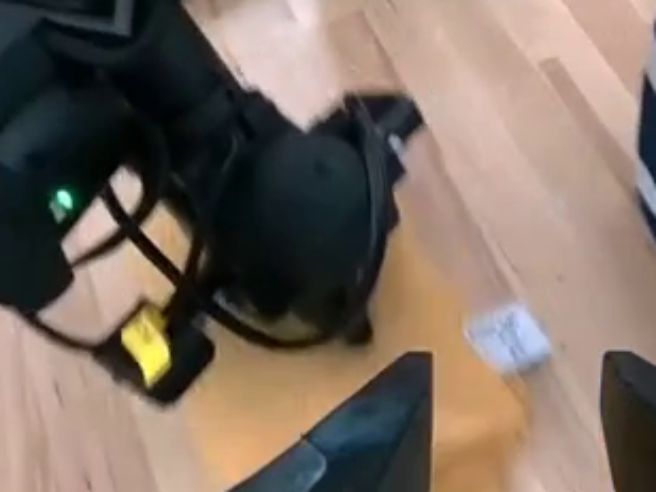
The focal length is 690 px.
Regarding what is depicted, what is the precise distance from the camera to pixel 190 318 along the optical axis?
0.980 ft

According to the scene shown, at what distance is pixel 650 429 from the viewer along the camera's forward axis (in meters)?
0.08

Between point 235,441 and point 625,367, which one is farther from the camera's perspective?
point 235,441

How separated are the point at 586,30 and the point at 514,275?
0.634 feet

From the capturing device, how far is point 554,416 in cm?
34.8

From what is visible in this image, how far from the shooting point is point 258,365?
38.4 centimetres

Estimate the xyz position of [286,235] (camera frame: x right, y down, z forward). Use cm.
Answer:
(-1.5, -0.4, 28.0)

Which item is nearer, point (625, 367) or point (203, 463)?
point (625, 367)

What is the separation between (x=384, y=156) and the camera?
0.28m

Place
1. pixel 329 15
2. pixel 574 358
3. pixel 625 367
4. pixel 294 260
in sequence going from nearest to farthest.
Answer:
1. pixel 625 367
2. pixel 294 260
3. pixel 574 358
4. pixel 329 15

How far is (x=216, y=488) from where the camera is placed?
36.1cm

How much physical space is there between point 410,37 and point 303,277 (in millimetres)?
249

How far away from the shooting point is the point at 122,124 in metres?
0.25

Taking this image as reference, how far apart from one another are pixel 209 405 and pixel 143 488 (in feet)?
0.17

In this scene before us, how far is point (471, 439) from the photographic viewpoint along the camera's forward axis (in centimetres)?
34.6

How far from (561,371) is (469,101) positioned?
18.7cm

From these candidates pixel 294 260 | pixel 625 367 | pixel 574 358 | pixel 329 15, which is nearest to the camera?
pixel 625 367

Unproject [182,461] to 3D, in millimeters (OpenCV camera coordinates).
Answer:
(-72, 111, 371)

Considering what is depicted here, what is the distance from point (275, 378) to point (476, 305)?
116 millimetres

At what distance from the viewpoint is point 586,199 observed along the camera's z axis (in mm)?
401

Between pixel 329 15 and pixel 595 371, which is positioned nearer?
pixel 595 371

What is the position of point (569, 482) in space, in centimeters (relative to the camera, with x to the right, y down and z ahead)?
(12.2, 12.1, 33.2)

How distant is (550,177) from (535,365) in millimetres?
121
